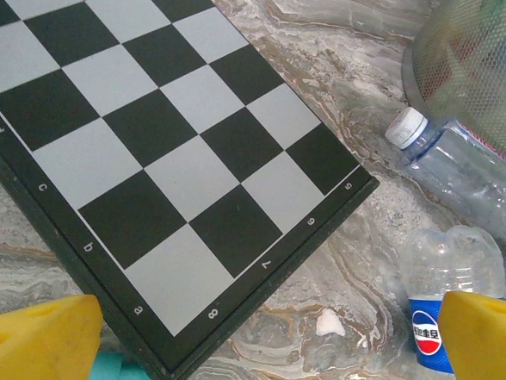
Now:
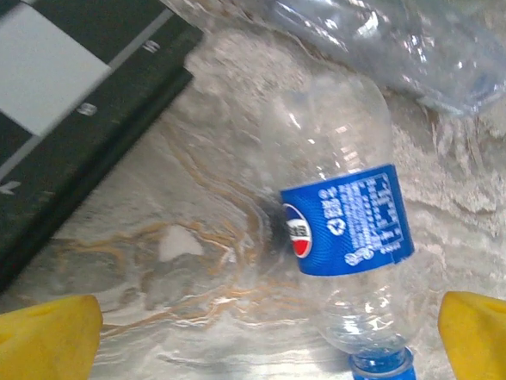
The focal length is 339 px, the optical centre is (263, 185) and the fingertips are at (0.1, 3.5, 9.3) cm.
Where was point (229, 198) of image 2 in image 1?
[365, 296]
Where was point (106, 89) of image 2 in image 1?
[321, 210]
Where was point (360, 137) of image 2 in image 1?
[483, 274]
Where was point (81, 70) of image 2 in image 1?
[309, 195]
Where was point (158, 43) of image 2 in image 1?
[351, 184]
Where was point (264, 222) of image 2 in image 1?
[388, 320]
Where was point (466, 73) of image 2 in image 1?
out of view
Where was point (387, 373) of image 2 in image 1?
out of view
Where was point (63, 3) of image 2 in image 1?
[303, 152]
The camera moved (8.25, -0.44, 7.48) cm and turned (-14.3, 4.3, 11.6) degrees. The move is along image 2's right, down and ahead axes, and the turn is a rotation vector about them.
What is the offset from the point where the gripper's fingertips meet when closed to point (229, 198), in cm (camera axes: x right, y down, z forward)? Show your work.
Same point in image 1: (365, 296)
Lens distortion: small
With the camera's turn undone = (365, 296) rotated by (14.3, -4.3, -11.6) degrees = (345, 188)
Parallax in x = 345 - 229 = 116 px
Pixels from centre = 345 - 263 = 82 px
Depth = (focal length * move right - pixels from centre * move ahead) / parallax = (339 * 8.25 - 82 * 7.48) / 116 = (2796.75 - 613.36) / 116 = 2183.39 / 116 = 18.8 cm
Right of the camera = (x - centre x) * depth / focal length = (229 - 263) * 18.8 / 339 = -1.9 cm
Down from the camera = (y - centre y) * depth / focal length = (198 - 185) * 18.8 / 339 = 0.7 cm
Offset = (right, down, depth) - fingertips = (-1.9, 0.7, 18.8) - (0.1, 3.5, 9.3) = (-2.0, -2.8, 9.5) cm
Between the fingers? no
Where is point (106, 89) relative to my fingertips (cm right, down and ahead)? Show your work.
Same point in image 1: (321, 210)
Lens distortion: small
With the camera's turn undone = (321, 210) rotated by (14.3, -4.3, -11.6) degrees = (291, 116)
Parallax in x = 291 - 106 = 185 px
Pixels from centre = 291 - 263 = 28 px
Depth = (focal length * move right - pixels from centre * move ahead) / parallax = (339 * 8.25 - 28 * 7.48) / 185 = (2796.75 - 209.44) / 185 = 2587.31 / 185 = 14.0 cm
Right of the camera = (x - centre x) * depth / focal length = (106 - 263) * 14.0 / 339 = -6.5 cm
Down from the camera = (y - centre y) * depth / focal length = (89 - 185) * 14.0 / 339 = -4.0 cm
Offset = (right, down, depth) - fingertips = (-6.5, -4.0, 14.0) - (0.1, 3.5, 9.3) = (-6.6, -7.5, 4.7) cm
Between the fingers? no
